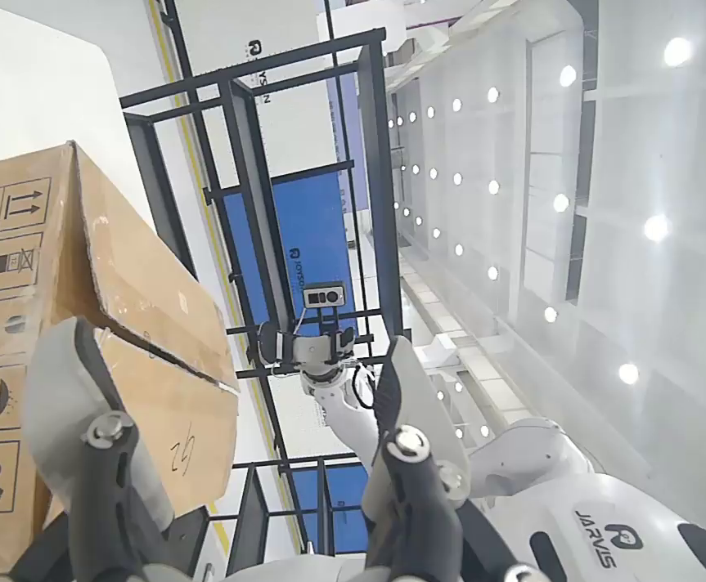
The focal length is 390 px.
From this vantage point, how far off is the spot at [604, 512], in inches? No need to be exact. 18
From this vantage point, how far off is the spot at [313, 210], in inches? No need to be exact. 125
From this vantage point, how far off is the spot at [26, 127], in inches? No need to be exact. 15
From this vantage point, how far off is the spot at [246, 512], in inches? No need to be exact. 60
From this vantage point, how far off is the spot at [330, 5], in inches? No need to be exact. 113
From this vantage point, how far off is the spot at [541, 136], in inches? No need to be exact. 192
